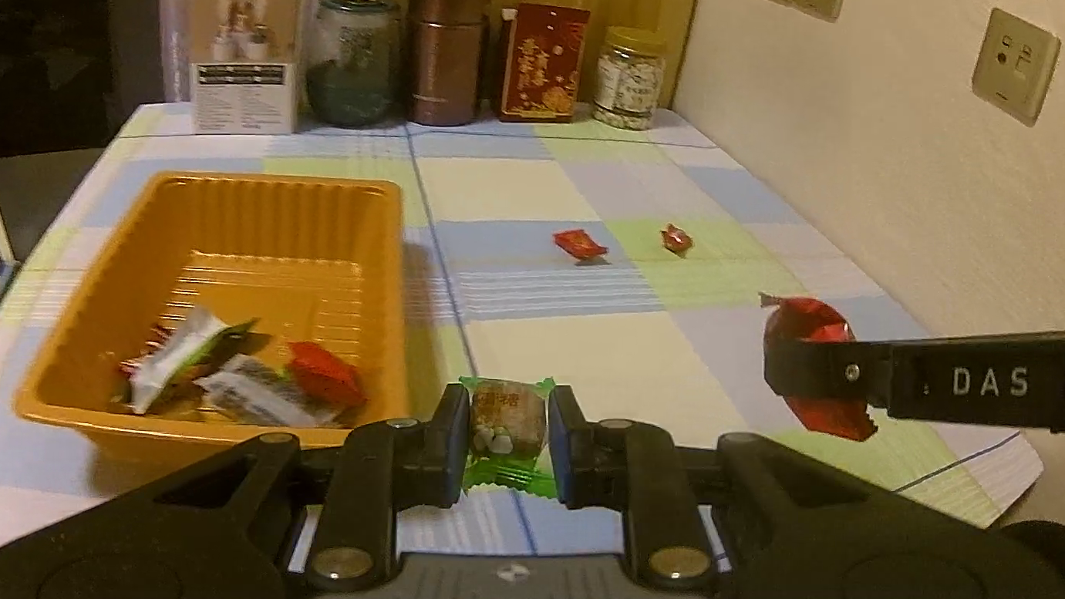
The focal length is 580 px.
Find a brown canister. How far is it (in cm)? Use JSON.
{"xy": [447, 11], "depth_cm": 67.7}
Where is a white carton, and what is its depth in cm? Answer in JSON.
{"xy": [246, 43], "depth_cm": 59.1}
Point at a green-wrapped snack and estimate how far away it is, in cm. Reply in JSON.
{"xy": [507, 453], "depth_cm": 13.4}
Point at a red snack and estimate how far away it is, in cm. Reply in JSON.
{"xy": [803, 318], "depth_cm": 18.4}
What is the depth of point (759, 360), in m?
0.429
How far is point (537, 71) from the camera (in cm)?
75.5
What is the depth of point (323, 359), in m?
0.310
